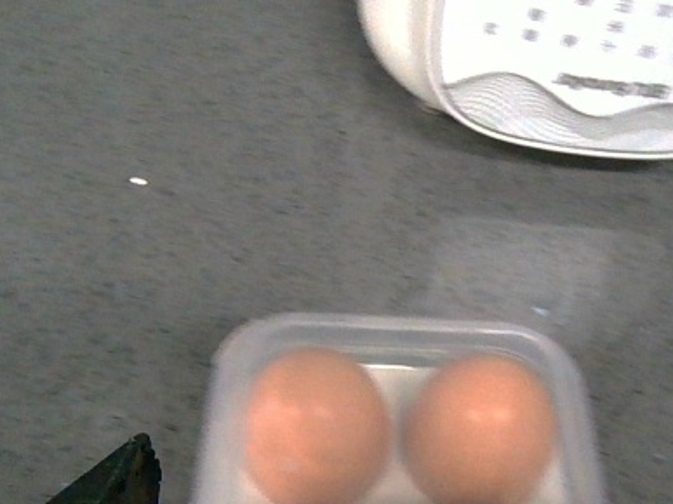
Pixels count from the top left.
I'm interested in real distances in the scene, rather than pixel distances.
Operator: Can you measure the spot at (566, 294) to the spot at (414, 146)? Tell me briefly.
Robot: Looks like 10.1 centimeters.
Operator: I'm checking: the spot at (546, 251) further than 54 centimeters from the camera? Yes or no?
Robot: No
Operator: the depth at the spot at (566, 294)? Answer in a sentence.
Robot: The camera is 27.6 centimeters from the spot at (566, 294).
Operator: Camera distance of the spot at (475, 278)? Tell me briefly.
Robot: 27.7 centimeters, roughly.
